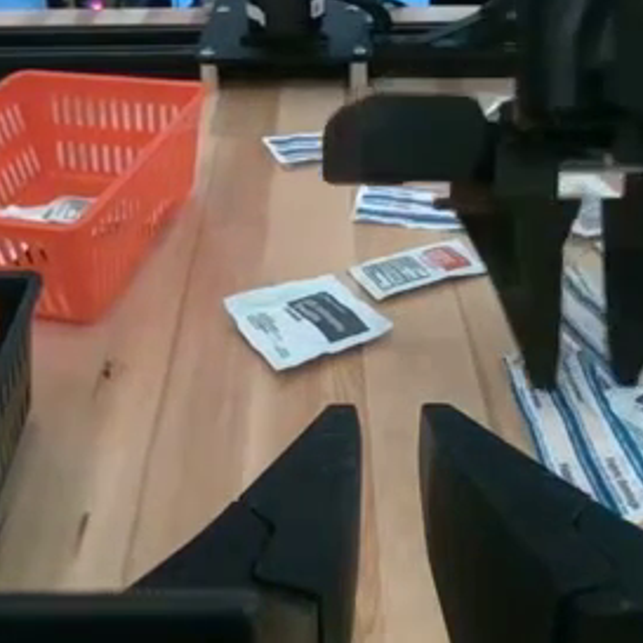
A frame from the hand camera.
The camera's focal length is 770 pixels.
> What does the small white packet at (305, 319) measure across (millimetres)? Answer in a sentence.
From the image, the width of the small white packet at (305, 319) is estimated at 55 millimetres.
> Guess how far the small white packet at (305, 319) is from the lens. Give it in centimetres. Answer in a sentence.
The range from the camera to the small white packet at (305, 319) is 32.9 centimetres.
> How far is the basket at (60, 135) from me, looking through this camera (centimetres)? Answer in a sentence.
From where the picture was taken, the basket at (60, 135) is about 42.9 centimetres away.
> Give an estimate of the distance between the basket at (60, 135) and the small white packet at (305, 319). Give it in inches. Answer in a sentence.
A string stretched from the basket at (60, 135) to the small white packet at (305, 319) would measure 7.9 inches.
